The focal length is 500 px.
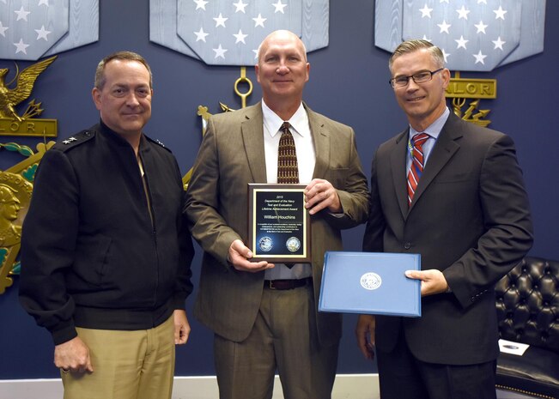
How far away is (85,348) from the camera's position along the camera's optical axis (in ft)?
5.71

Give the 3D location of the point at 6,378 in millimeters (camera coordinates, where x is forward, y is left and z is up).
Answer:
(3463, 1891, -1243)

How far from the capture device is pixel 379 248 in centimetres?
212

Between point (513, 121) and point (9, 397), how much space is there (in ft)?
13.3

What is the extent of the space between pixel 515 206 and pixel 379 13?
7.15ft

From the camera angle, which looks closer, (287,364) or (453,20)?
(287,364)

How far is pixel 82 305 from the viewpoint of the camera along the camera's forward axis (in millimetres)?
1783

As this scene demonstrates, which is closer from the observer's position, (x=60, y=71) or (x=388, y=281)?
(x=388, y=281)

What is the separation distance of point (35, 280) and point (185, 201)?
0.65 meters

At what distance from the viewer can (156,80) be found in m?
3.42

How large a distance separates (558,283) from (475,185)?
6.27 feet

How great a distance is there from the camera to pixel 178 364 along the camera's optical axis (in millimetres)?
3547

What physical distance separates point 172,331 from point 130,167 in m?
0.68

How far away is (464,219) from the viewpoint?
1.81m

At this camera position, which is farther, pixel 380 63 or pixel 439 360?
pixel 380 63

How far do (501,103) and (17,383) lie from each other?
393 centimetres

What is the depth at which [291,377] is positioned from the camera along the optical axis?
6.60 feet

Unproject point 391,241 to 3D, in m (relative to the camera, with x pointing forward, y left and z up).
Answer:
(1.92, -0.43, -0.16)

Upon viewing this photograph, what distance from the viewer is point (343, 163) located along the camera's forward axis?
213cm

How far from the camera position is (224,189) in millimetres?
2049

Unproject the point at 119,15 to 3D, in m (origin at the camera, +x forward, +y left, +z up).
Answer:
(3.37, 1.08, 1.24)
